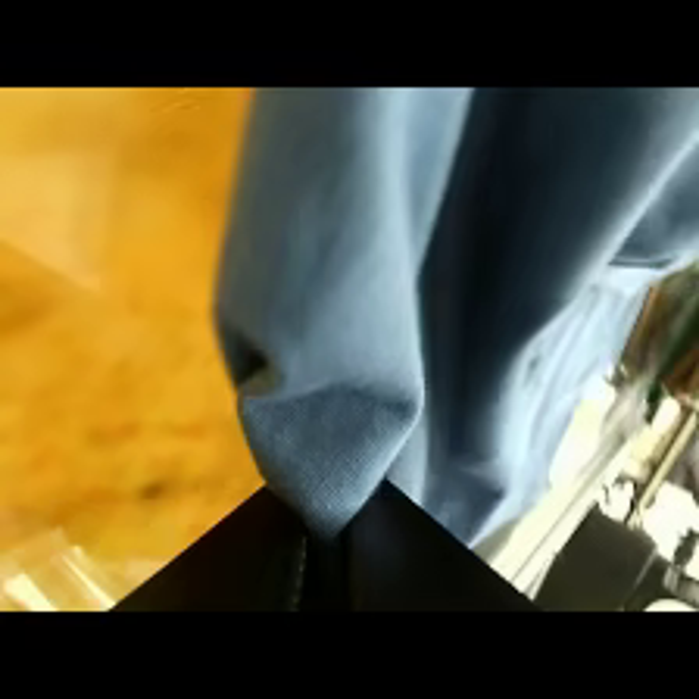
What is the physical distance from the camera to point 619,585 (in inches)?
26.66

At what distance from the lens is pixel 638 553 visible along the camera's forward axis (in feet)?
2.255

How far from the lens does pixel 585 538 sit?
69.9 cm

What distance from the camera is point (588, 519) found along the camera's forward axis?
711 millimetres

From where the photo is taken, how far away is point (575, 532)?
0.704m
